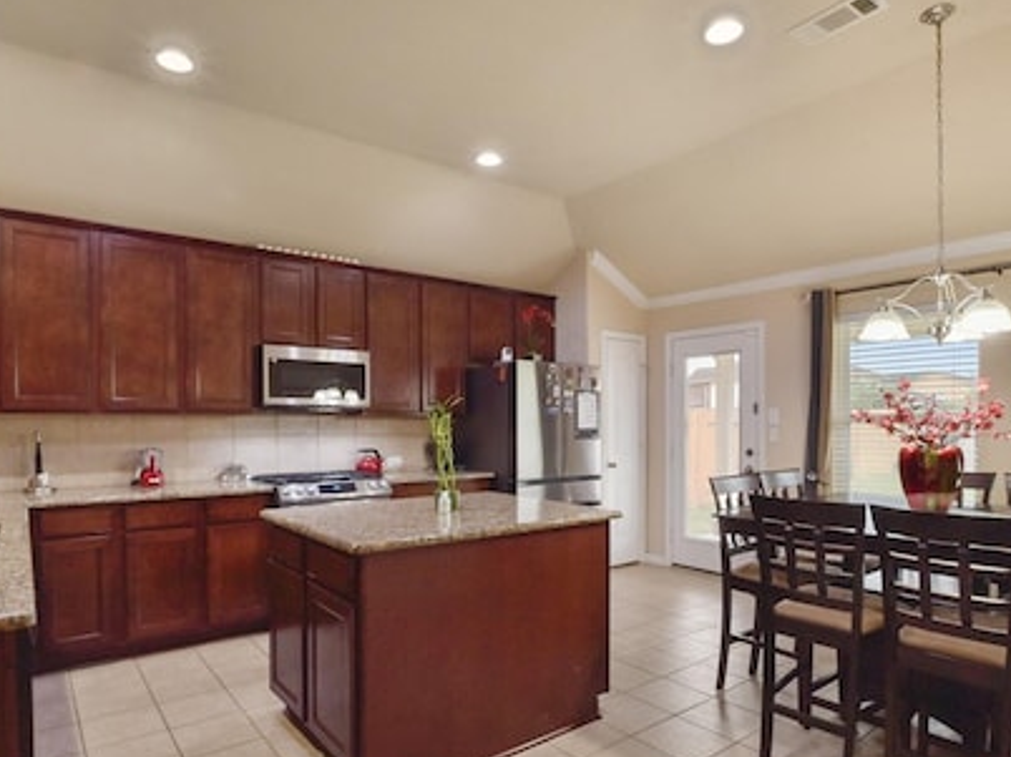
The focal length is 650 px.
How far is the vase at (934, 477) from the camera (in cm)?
291.7
